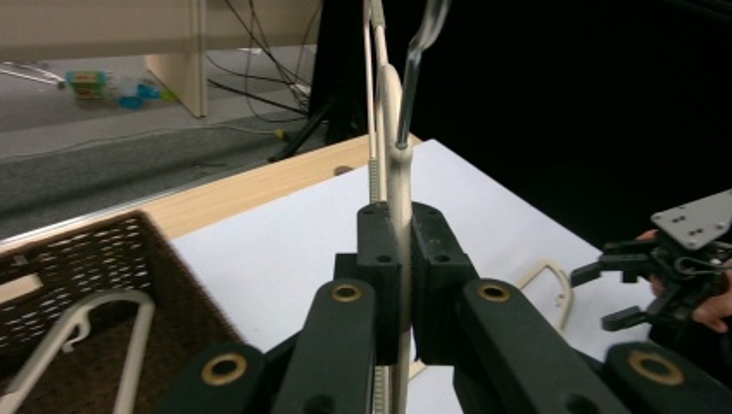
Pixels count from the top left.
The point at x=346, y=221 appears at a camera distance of 562 millimeters.
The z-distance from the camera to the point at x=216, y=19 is 1556 millimeters.
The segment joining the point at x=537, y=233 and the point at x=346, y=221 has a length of 346 millimeters.
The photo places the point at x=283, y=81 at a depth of 2220 millimeters.
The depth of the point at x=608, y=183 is 1017 millimeters.
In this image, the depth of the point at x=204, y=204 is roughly 545 millimeters.
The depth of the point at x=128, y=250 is 348 millimeters.
